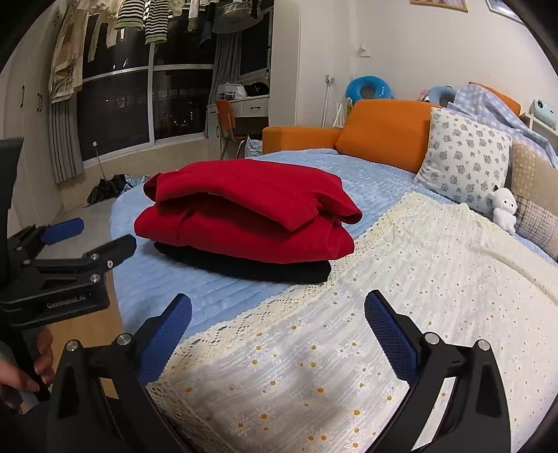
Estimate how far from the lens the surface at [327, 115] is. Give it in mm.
About 1394 mm.

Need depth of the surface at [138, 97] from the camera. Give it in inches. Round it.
About 63 in.

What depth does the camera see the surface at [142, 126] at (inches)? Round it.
About 71 in.

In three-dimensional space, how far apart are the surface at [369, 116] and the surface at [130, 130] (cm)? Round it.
About 230 cm.

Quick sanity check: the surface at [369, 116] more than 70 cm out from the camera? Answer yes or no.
Yes.

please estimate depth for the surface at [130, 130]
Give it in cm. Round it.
About 172 cm.

